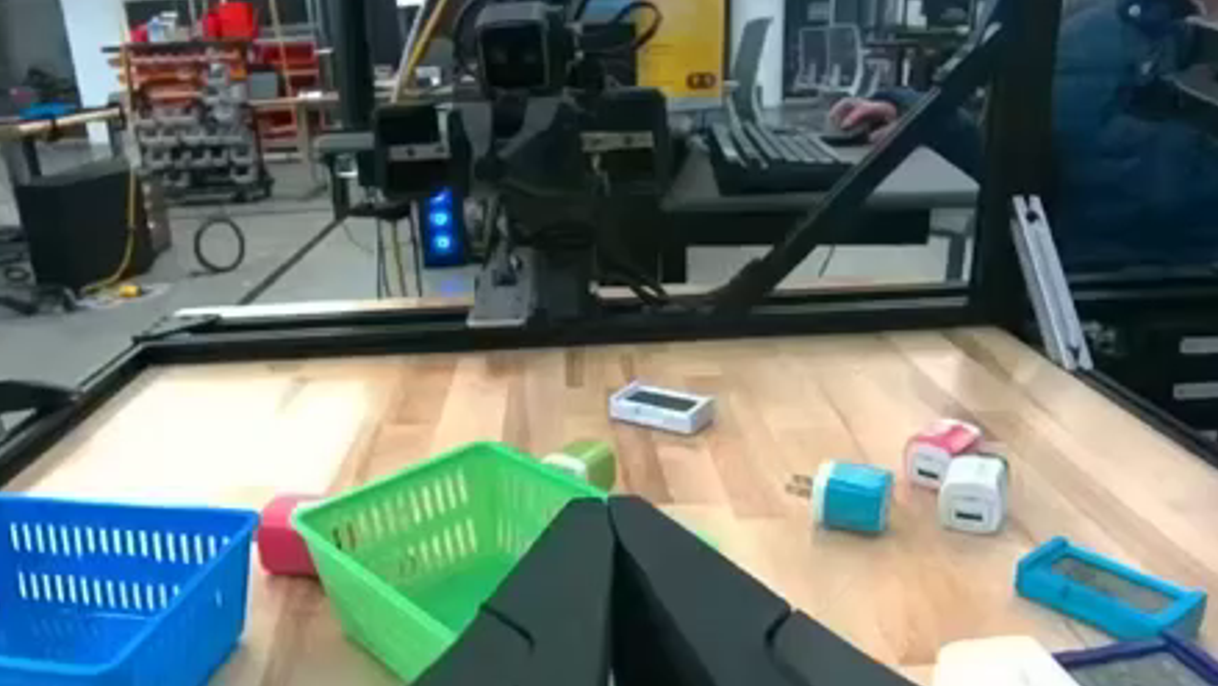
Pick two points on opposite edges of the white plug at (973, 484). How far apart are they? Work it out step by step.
Real size ~ 3.8 cm
Endpoints: (973, 456), (973, 531)
Apparent size = 531 - 456 = 75 px
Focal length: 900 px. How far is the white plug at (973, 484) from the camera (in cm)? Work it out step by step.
Depth = focal length * real size / apparent size = 900 * 3.8 / 75 = 45.6 cm
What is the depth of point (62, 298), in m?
4.028
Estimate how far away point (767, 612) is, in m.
0.074
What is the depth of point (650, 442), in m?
0.570
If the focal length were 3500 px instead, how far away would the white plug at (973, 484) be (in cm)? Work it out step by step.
Depth = focal length * real size / apparent size = 3500 * 3.8 / 75 = 177.3 cm
